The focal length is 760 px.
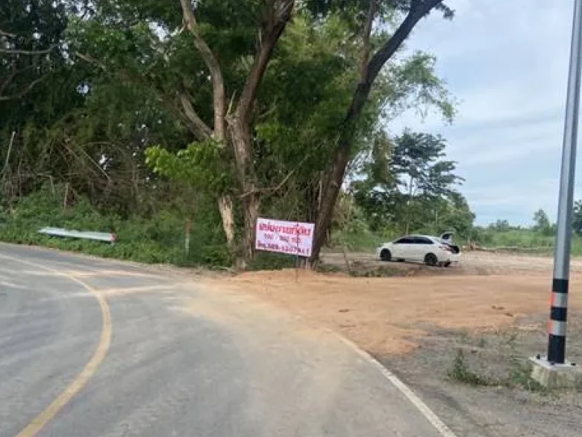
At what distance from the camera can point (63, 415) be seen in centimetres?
679

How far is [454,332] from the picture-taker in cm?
1377

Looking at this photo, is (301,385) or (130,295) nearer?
(301,385)

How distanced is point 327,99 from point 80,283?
12.1 m

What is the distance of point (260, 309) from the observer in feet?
52.3

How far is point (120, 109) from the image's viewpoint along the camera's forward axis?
106 ft

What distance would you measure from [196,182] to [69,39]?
844 centimetres

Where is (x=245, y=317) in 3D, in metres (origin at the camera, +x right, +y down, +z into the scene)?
(-0.85, 1.87, 14.45)

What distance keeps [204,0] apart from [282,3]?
8.93ft

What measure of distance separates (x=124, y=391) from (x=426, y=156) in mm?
53052

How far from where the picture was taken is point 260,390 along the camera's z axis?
26.7ft

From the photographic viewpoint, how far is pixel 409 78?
4150 centimetres

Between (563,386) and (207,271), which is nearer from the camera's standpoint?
(563,386)

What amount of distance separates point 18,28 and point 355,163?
19728 millimetres

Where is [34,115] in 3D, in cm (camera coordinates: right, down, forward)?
(-1260, -507, 3788)

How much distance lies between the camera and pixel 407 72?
41.3m

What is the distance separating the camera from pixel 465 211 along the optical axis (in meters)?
66.0

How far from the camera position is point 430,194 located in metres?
58.9

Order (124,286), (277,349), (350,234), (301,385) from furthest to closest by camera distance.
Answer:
(350,234), (124,286), (277,349), (301,385)

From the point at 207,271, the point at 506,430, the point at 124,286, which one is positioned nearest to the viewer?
the point at 506,430

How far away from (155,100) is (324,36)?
1045cm

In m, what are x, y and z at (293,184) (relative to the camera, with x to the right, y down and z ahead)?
(0.09, -1.20, 26.52)

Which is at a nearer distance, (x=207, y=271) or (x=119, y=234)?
(x=207, y=271)
